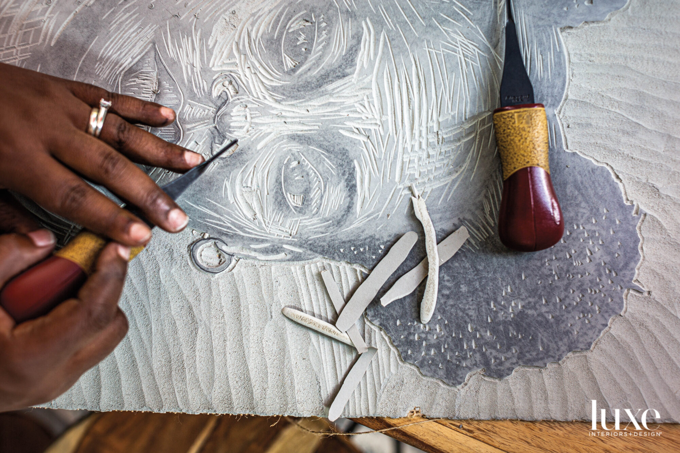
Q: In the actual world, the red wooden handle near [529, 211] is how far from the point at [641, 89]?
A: Approximately 10.8 centimeters.
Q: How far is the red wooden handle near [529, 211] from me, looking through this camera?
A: Approximately 26.6 centimeters.
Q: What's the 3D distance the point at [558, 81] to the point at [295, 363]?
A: Approximately 24.0 centimeters.
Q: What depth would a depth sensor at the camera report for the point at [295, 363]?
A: Approximately 29.0 centimeters.
